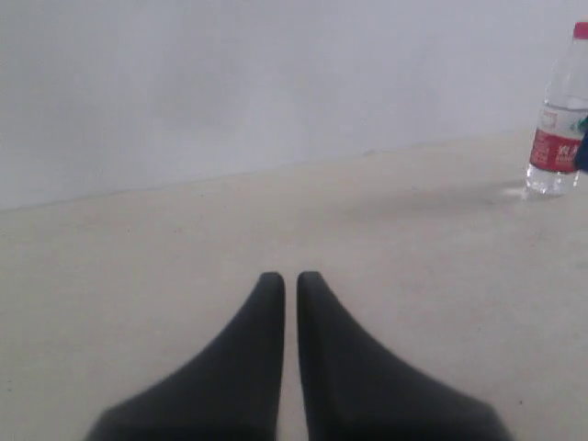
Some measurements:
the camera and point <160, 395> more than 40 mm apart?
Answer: Yep
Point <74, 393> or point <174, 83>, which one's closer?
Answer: point <74, 393>
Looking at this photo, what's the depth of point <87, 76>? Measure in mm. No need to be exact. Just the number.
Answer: 546
